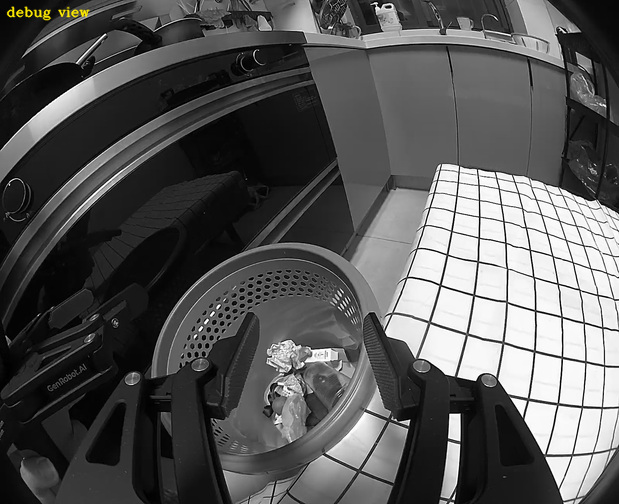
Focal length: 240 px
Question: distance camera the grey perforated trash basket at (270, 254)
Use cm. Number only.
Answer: 31.1

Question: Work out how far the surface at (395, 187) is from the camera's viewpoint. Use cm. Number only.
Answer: 115.4

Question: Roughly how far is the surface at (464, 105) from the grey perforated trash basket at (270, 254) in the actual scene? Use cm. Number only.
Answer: 98.9

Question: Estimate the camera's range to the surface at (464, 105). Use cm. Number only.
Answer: 65.2

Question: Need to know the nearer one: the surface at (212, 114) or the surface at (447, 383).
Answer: surface at (447, 383)

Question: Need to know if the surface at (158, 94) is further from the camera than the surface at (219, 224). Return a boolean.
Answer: False

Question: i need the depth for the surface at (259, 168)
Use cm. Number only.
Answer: 43.8

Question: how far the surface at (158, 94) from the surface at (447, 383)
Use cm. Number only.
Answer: 43.0

